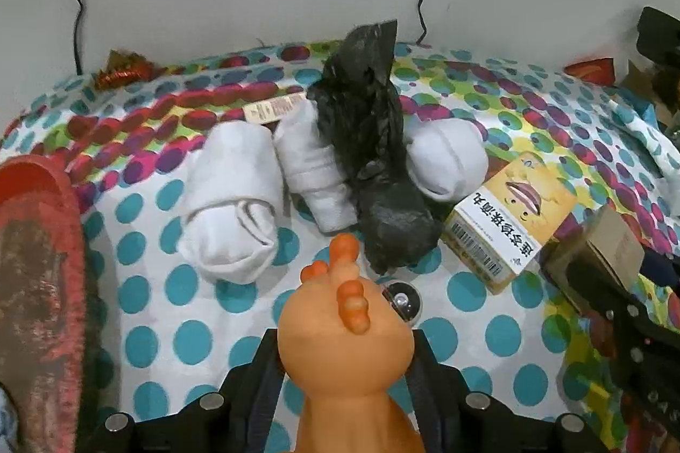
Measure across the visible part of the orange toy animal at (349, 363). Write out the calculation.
Physical size ~ 3.9 cm
Opposite edges: (281, 361), (407, 366)
Size in the image = sqrt((407 - 281)**2 + (366 - 361)**2) = 126 px
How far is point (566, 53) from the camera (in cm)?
28.6
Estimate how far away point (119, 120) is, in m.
0.235
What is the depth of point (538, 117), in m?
0.257
